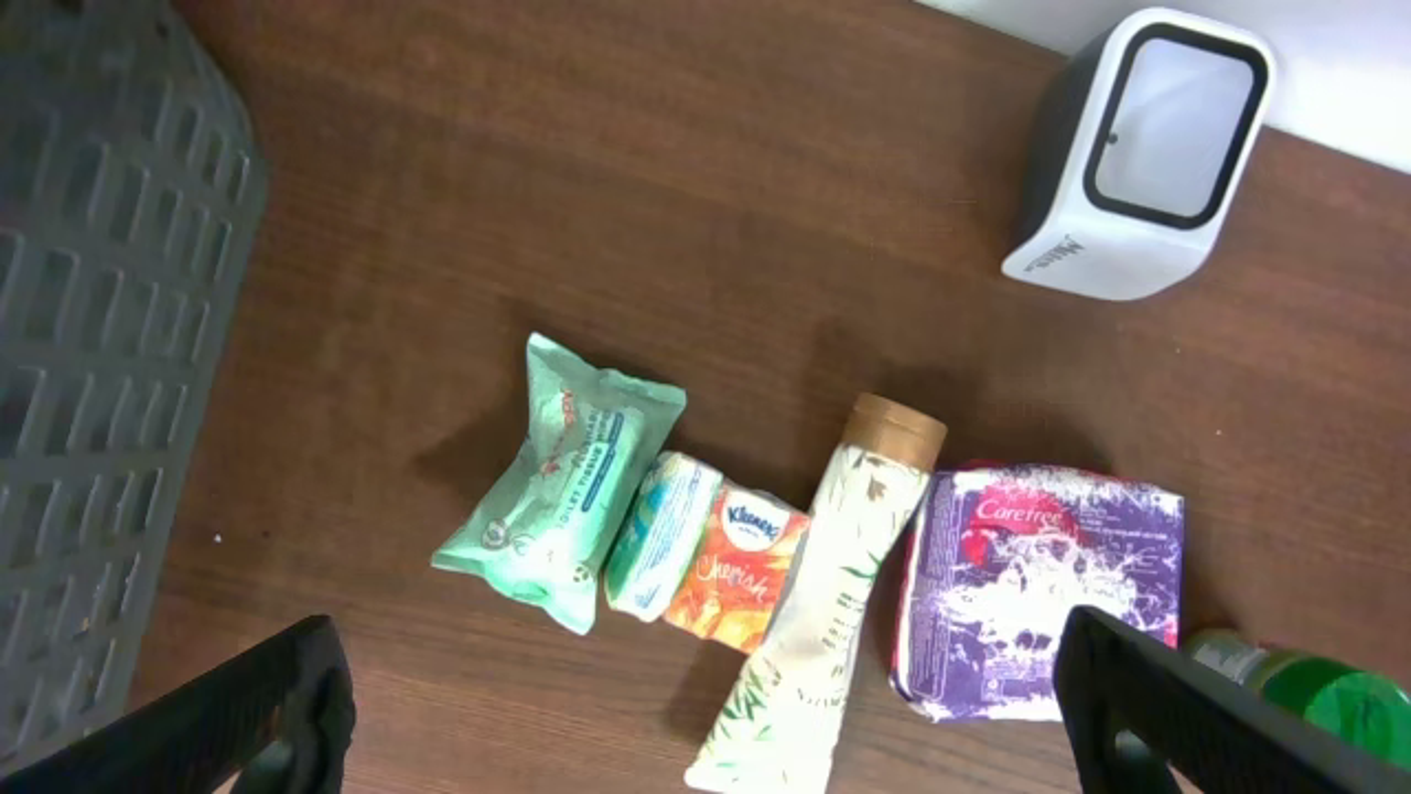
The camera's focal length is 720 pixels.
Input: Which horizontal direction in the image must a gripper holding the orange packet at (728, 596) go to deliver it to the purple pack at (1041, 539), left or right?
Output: Right.
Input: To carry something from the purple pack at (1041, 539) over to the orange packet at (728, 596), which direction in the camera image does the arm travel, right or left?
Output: Left.
